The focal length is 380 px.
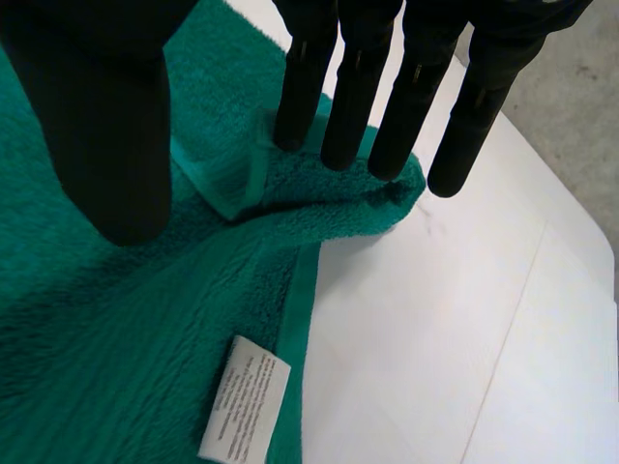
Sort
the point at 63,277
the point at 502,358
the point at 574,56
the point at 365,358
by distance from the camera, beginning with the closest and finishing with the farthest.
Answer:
the point at 63,277 → the point at 365,358 → the point at 502,358 → the point at 574,56

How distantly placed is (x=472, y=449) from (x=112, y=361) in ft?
0.654

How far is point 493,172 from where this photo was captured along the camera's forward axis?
0.428 metres

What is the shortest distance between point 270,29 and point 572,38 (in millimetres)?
442

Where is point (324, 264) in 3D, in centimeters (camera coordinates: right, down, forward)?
(1.1, 2.0, 21.9)

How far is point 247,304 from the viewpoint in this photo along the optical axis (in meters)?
0.174

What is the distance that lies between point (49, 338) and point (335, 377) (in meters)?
0.122

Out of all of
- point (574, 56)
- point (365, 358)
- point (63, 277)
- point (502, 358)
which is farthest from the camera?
point (574, 56)

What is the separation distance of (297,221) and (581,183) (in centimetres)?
54.3

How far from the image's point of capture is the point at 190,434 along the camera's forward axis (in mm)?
138

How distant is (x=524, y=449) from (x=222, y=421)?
20.7 centimetres

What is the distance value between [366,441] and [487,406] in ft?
0.348

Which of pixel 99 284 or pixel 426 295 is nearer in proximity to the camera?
pixel 99 284

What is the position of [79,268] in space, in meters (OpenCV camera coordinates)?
(-0.085, 0.015, 0.142)

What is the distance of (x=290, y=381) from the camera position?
170 mm

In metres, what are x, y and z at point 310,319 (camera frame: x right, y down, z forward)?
(0.002, 0.046, 0.193)

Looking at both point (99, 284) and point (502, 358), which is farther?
point (502, 358)

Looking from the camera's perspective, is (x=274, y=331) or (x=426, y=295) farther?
(x=426, y=295)

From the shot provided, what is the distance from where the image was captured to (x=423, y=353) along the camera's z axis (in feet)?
0.748

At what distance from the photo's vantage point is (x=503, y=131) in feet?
1.746

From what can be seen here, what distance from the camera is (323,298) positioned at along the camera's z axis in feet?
0.673

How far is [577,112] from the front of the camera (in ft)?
1.737

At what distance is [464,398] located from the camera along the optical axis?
0.756ft
